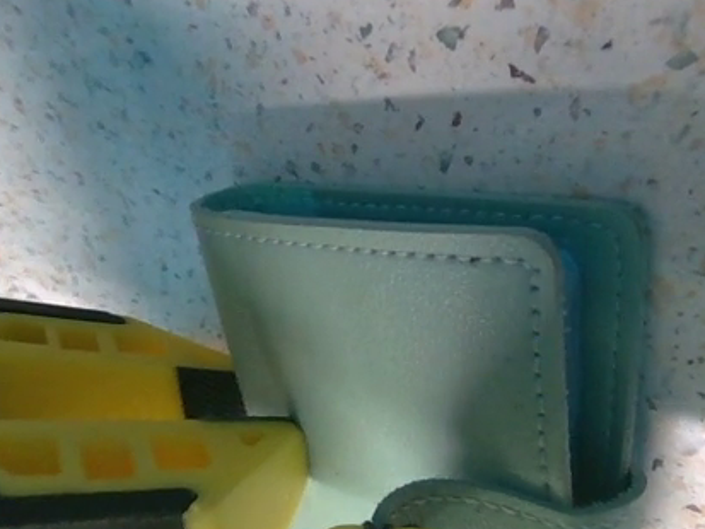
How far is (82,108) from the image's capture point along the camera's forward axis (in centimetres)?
15.9

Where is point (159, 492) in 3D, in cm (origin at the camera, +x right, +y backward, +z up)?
(-2.8, -9.7, -3.4)

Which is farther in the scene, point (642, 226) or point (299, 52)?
point (299, 52)

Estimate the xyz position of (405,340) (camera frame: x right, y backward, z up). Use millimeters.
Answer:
(8, -99, -11)

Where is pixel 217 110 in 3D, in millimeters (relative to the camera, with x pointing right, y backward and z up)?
(-26, -132, 30)

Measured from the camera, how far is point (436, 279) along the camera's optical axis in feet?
0.302

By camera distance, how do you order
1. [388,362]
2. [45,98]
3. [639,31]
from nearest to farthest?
[639,31]
[388,362]
[45,98]

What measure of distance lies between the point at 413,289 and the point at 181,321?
0.090 m

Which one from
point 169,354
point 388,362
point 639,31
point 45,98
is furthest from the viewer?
point 45,98

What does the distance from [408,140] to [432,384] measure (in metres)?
0.039

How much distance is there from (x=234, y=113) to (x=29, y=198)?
3.58 inches

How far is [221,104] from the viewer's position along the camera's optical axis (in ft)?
0.430

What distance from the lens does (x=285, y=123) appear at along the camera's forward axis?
0.123 m

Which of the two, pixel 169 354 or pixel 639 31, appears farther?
pixel 169 354

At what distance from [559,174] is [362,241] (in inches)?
1.17

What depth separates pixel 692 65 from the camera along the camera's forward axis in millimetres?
81

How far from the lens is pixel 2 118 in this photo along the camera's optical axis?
0.182m

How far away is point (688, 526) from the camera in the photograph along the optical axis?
0.103 metres

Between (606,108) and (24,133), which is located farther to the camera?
(24,133)

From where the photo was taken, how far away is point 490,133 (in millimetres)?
100

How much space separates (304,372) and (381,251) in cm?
3.3

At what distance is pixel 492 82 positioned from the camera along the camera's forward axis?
0.318 feet

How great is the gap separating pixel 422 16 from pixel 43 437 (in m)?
0.085
